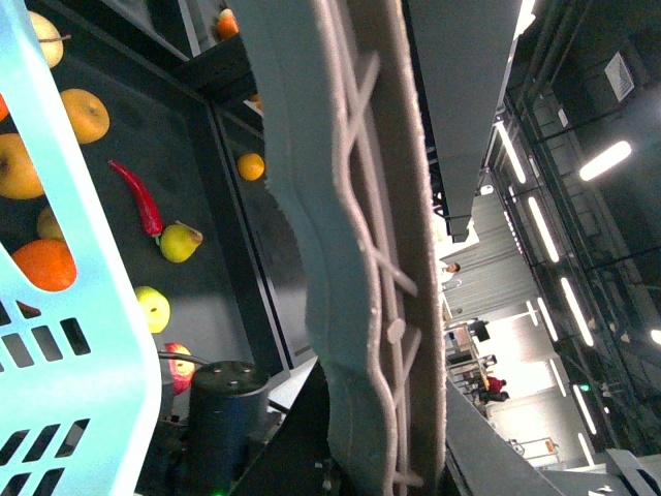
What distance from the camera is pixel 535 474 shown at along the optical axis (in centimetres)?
6.0

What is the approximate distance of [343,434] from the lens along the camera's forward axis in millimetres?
65

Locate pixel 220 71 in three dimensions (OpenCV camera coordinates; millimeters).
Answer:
(-253, -417, 949)

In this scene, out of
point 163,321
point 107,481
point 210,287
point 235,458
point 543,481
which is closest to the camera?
point 543,481

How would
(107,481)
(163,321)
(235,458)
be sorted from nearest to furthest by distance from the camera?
(107,481) → (235,458) → (163,321)

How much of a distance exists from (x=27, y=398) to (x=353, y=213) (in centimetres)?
26.8

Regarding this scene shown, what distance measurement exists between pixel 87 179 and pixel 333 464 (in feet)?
0.686

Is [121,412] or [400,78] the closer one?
[400,78]

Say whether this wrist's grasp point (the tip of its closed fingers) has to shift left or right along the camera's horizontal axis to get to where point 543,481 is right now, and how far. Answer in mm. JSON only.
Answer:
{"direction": "right", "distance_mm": 22}

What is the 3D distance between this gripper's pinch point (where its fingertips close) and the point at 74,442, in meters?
0.200

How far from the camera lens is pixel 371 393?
2.41 inches

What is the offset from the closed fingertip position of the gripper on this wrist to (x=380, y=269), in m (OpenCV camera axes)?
(-0.001, -0.019, -0.039)

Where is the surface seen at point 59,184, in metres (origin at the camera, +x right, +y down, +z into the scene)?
(-0.134, -0.034, 0.203)

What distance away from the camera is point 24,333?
24.0 cm

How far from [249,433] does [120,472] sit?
11.7cm

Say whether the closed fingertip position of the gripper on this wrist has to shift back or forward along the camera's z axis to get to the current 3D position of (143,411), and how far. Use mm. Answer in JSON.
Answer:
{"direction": "forward", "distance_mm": 119}

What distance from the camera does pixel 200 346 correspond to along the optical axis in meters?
0.779

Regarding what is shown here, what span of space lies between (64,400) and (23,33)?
19.2cm

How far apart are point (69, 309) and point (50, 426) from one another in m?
0.064

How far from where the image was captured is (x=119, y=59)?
75.5 centimetres

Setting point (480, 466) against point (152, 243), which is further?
point (152, 243)

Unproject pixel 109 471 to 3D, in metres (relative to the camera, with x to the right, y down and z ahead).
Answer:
(-0.103, 0.103, 0.191)

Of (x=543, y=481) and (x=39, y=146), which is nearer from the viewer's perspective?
(x=543, y=481)

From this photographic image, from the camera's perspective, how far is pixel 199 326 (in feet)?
2.614

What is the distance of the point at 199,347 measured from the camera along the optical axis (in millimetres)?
775

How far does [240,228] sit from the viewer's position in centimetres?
98.2
